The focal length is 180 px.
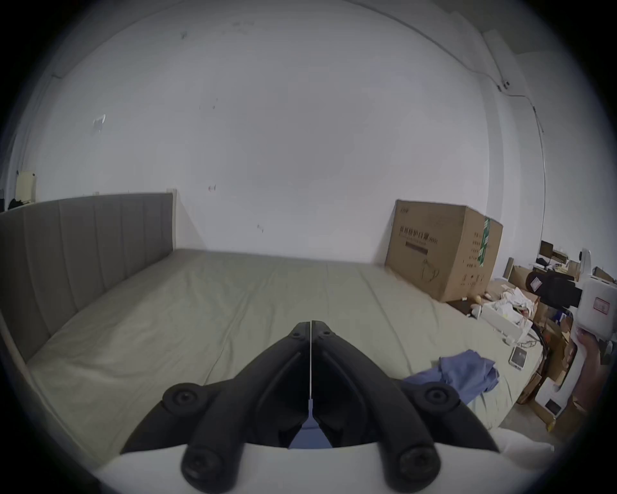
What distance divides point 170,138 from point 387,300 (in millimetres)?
1591

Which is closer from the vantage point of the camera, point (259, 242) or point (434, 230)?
point (434, 230)

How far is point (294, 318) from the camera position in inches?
21.56

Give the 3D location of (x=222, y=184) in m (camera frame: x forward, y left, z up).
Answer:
(1.003, 0.530, 0.390)

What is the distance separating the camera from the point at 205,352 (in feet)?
1.12

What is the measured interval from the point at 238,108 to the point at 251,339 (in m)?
1.25

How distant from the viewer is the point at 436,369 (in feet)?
1.09

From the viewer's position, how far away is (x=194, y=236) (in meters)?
1.05

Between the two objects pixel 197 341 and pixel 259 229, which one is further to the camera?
pixel 259 229

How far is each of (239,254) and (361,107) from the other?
1291 millimetres

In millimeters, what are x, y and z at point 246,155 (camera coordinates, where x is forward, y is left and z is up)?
(983, 378, 565)

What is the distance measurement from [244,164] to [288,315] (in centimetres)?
90.8

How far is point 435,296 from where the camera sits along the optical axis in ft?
2.60

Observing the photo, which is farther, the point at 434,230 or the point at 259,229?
the point at 259,229

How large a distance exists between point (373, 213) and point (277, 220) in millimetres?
654

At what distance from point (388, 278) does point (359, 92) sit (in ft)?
4.24

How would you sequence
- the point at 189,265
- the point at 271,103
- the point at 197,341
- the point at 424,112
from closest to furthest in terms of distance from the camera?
the point at 197,341
the point at 189,265
the point at 271,103
the point at 424,112

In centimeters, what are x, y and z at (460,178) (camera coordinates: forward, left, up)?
(123.1, -141.2, 64.5)

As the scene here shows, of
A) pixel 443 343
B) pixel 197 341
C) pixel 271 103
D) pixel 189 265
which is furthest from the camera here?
pixel 271 103

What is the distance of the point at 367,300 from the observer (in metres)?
0.72

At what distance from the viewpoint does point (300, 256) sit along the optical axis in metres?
1.20

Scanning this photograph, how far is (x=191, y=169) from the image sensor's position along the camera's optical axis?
0.94 metres

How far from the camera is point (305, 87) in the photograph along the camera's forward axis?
2.974 ft
